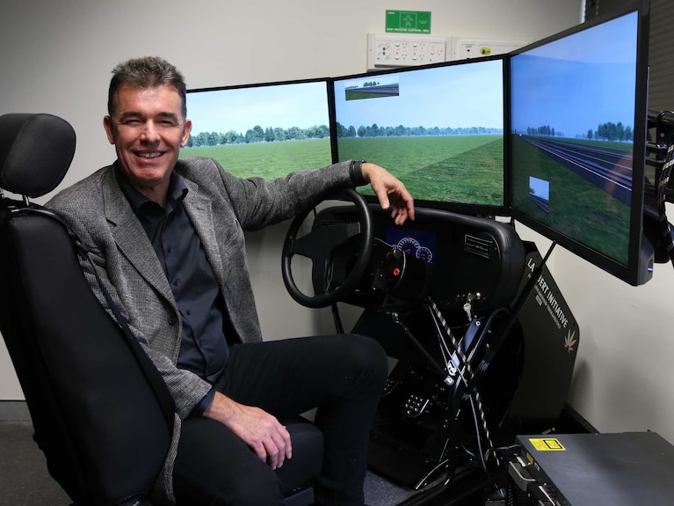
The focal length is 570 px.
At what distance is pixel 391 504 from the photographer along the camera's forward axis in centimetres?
181

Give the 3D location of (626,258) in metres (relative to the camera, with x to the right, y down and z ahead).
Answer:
(0.55, 0.01, 1.10)

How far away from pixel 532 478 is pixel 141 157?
1206mm

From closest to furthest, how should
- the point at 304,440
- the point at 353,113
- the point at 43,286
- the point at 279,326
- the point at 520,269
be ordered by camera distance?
the point at 43,286 < the point at 304,440 < the point at 520,269 < the point at 353,113 < the point at 279,326

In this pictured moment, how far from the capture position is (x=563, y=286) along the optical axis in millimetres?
2442

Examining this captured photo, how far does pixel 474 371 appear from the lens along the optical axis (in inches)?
70.6

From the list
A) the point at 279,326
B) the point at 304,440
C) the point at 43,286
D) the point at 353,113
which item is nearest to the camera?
the point at 43,286

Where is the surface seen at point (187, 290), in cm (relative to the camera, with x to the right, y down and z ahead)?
(-39, 10, 148)

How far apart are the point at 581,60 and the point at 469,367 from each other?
0.90 metres

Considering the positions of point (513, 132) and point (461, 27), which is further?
point (461, 27)

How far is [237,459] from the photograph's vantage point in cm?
119

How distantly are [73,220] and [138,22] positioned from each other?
128 cm

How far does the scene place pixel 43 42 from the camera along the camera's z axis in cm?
220

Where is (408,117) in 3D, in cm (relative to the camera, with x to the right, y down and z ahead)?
(24, -46, 195)

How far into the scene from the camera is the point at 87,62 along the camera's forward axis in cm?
222

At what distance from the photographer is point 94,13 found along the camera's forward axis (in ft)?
7.18

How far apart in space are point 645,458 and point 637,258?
0.57m

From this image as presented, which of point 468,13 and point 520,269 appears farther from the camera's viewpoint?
point 468,13

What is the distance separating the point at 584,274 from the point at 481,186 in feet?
2.39

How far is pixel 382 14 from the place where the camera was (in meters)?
2.25

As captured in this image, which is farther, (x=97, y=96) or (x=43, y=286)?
(x=97, y=96)

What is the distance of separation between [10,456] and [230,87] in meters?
1.67

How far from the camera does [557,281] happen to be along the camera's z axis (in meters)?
2.49
